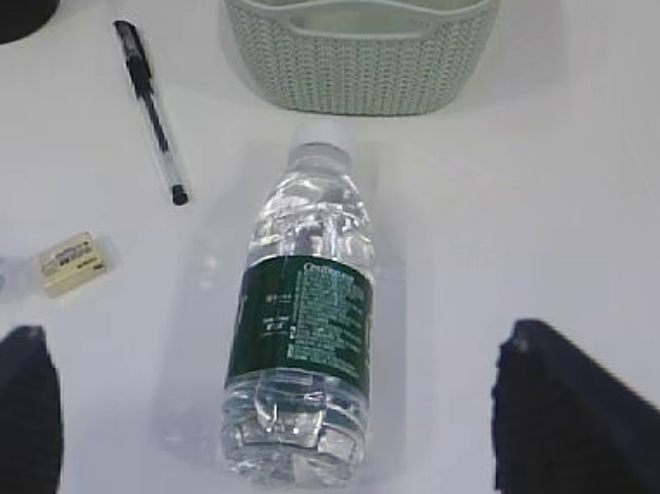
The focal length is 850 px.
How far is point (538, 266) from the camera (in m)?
0.427
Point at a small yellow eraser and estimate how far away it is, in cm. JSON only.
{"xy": [75, 261], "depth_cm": 42.9}
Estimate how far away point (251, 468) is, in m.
0.352
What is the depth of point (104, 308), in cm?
42.6
